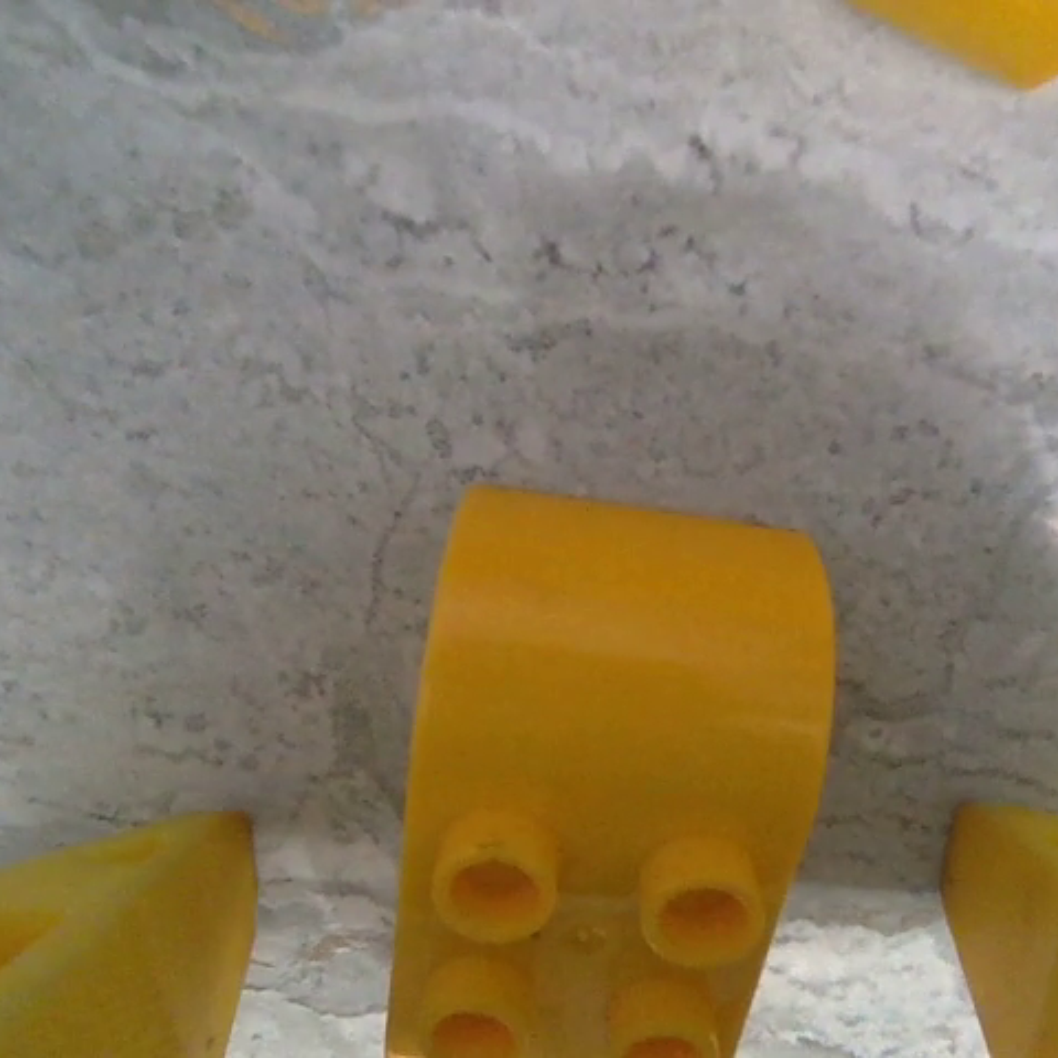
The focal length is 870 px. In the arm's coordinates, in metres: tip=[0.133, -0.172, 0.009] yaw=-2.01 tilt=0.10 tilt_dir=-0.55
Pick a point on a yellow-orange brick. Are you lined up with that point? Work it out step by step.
Yellow-orange brick: pixel (620, 706)
Spot straight below the gripper: (598, 855)
Error right in the image ≈ 0.002 m
Error up in the image ≈ 0.029 m
Image right, in the arm's axes = (cos(yaw), sin(yaw)) = (cos(-2.01), sin(-2.01)) = (-0.425, -0.905)
Image up, in the arm's axes = (-sin(yaw), cos(yaw)) = (0.905, -0.425)
Move = error right × image right + error up × image up = 0.002 × (-0.425, -0.905) + 0.029 × (0.905, -0.425) = (0.025, -0.014) m
Goal = tip + move = (0.133, -0.172) + (0.025, -0.014) = (0.158, -0.186) m
Length of the move = √(0.025² + (-0.014)²) = 0.029 m
Lined up (within 0.02 m)? 0.029 ≥ 0.02, so no
